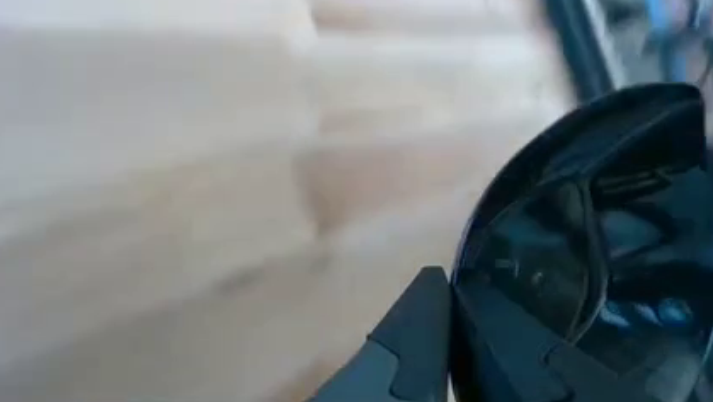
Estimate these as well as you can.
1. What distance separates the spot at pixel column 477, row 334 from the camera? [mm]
approx. 77 millimetres
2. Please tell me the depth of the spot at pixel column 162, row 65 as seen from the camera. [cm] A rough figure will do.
approx. 20 centimetres
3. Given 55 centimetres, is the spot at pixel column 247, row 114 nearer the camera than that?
yep
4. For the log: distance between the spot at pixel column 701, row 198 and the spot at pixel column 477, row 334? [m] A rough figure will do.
approx. 0.09 metres
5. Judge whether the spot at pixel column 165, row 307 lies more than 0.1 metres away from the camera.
yep
